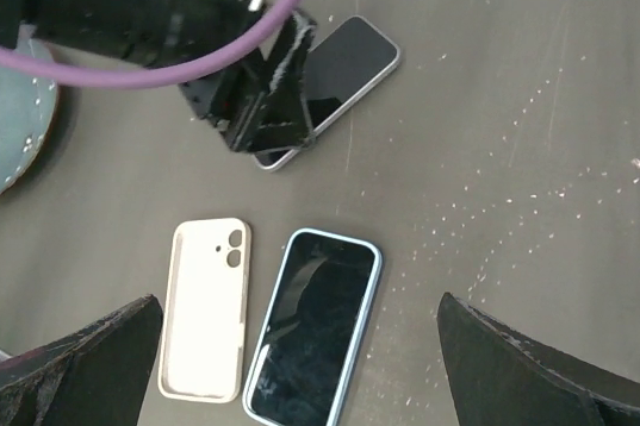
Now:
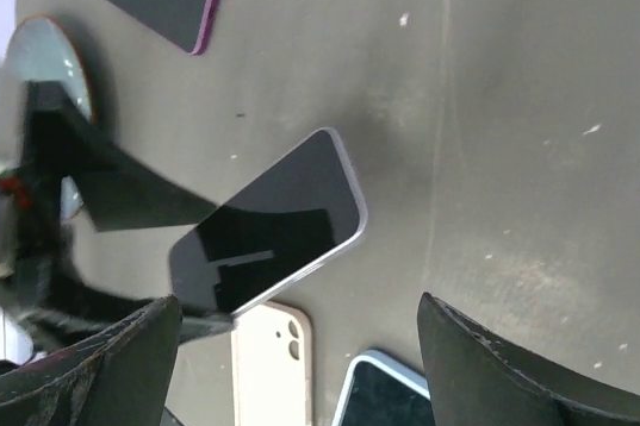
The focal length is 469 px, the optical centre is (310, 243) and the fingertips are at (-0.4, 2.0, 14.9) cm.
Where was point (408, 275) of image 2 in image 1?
[335, 177]
